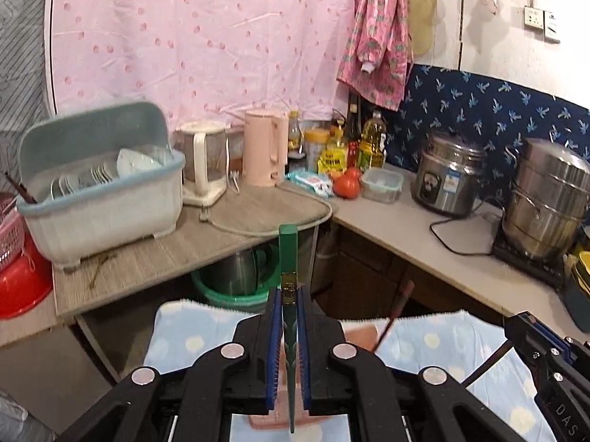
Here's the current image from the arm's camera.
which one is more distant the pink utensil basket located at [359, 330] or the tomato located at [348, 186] the tomato
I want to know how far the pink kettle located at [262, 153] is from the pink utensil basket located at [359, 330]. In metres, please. 0.683 m
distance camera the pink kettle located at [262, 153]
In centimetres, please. 91.8 cm
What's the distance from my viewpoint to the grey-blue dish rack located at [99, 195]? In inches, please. 19.3 in
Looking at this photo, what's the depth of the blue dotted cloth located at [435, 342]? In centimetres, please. 47.6 cm
